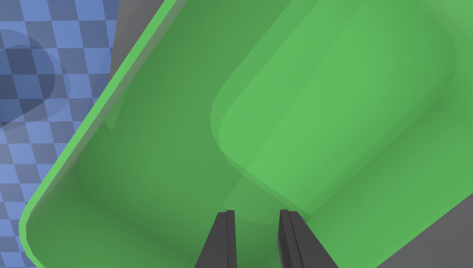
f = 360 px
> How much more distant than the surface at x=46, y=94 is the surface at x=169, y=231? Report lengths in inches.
1.3in
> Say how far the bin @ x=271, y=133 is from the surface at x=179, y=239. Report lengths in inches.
3.6in
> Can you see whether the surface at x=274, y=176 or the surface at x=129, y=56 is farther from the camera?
the surface at x=274, y=176
